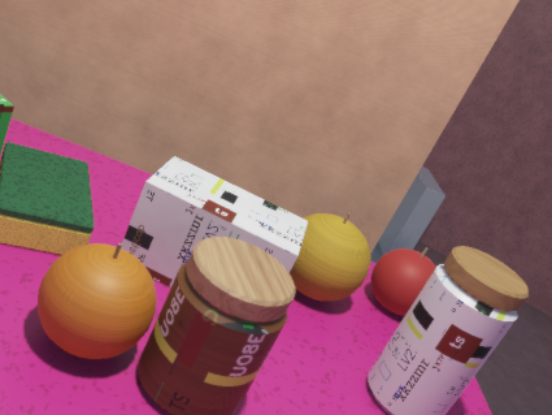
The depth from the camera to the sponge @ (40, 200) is 46.9 cm.
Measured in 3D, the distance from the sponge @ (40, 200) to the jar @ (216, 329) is 19.8 cm.
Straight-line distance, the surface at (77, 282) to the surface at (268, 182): 58.8 cm.
